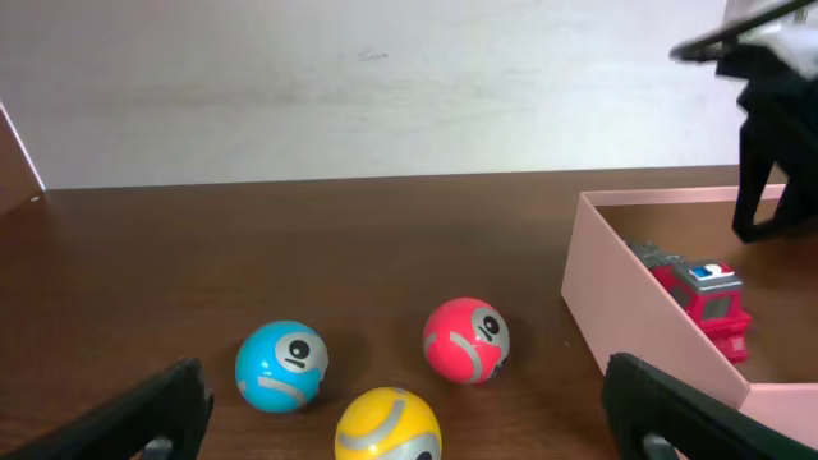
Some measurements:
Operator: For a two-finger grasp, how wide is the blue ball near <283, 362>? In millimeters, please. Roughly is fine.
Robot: 55 mm
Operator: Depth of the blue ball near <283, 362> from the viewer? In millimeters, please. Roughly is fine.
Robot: 251 mm
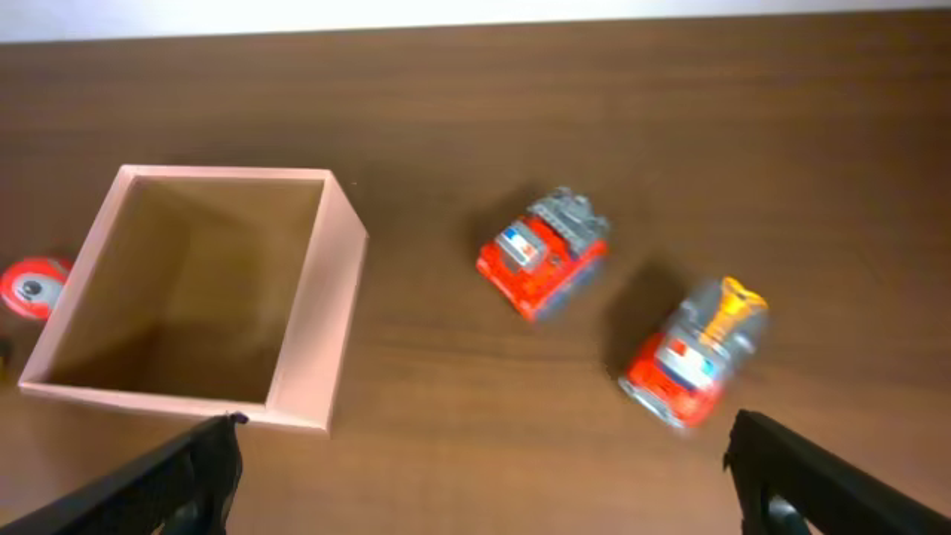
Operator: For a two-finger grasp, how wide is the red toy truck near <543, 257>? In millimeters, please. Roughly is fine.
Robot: 100 mm
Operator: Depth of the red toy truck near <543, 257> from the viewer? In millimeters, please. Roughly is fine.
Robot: 370 mm
